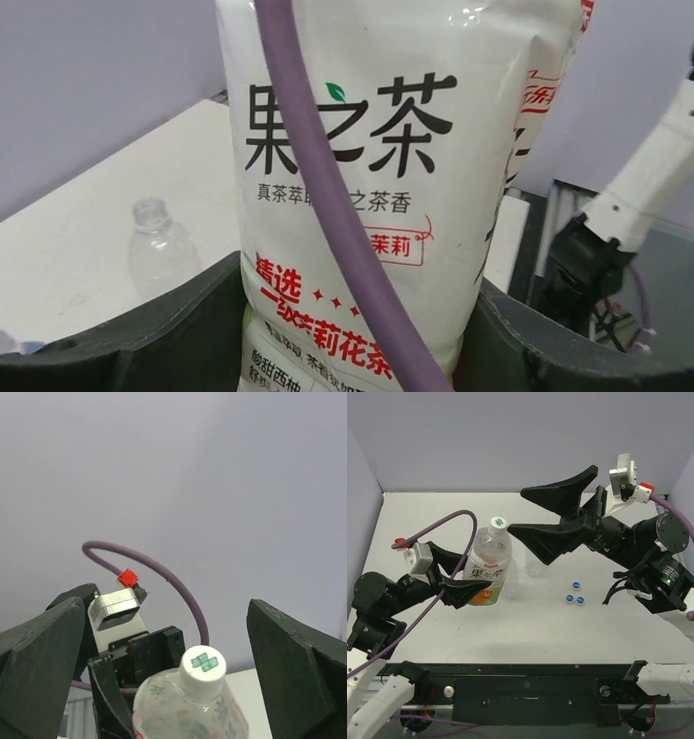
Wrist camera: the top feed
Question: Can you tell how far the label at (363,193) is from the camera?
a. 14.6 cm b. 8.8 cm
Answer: b

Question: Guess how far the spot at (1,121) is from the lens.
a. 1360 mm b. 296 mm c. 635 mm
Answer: c

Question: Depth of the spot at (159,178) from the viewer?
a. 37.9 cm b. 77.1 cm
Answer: b

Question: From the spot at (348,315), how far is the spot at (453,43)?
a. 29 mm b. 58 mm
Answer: b

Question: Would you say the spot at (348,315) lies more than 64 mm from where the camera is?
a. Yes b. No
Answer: a

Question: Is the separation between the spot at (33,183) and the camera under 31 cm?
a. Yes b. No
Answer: b

